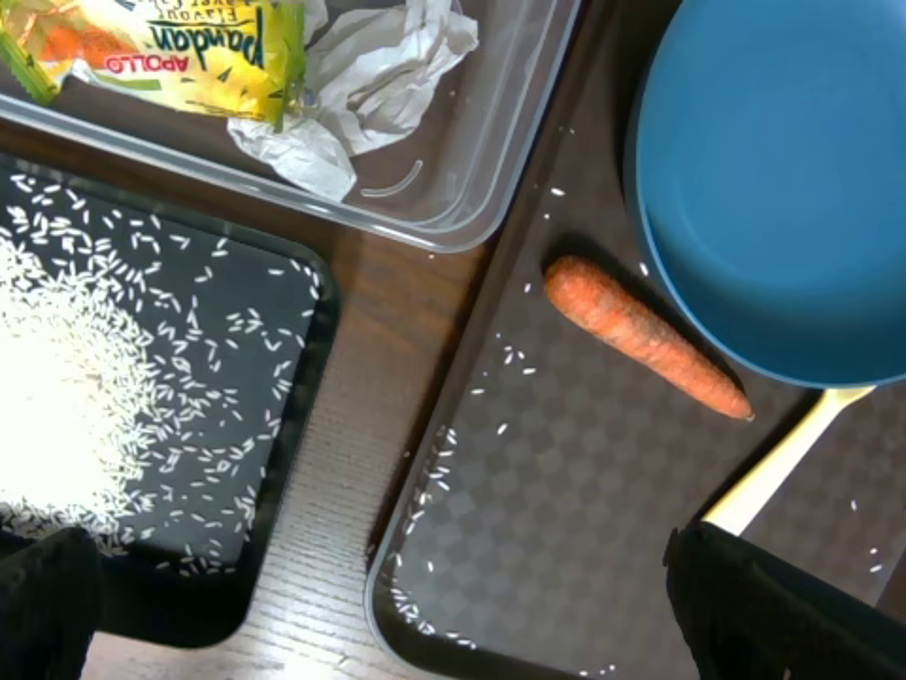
Input: For the yellow spoon, what's the left/right correction for the gripper in millimeters? Use a full sentence.
Output: I need to move sideways to line up with the yellow spoon, and the move is 195 millimetres right.
Input: teleop check: sideways distance from claw to the carrot at (587,295) in millimeters? Use a full sentence.
Output: The lateral move that lines the hand up with the carrot at (587,295) is 93 millimetres right.
Input: Moving forward 120 millimetres along where it's aimed, does the hand stay short of the carrot at (587,295)? (Y/N)
Output: Y
Input: Robot, how far forward along the approach axis is the yellow spoon from your fingertips in millimeters? Use a full sentence.
Output: In the gripper's forward direction, the gap from the tips to the yellow spoon measures 179 millimetres.
